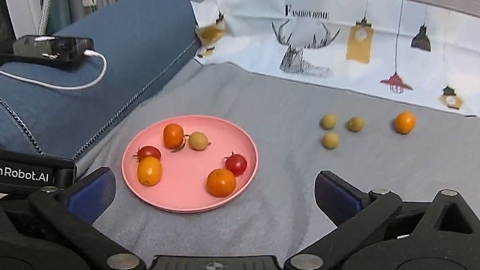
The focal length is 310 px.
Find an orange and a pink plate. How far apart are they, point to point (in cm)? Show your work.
Orange: at (222, 183), depth ≈ 39.5 cm
Pink plate: at (180, 190), depth ≈ 41.6 cm
Offset across the image ≈ 5.9 cm
Depth offset = 41.6 - 39.5 = 2.1 cm
Straight-line distance = √(offset across the image² + depth offset²) = √(5.9² + 2.1²) = 6.3 cm
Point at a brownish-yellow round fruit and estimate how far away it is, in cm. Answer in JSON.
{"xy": [356, 122], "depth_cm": 50.1}
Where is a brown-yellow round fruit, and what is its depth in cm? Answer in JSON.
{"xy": [328, 121], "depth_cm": 51.7}
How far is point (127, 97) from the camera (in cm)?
54.0
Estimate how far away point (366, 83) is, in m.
0.62
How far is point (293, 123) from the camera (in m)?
0.54
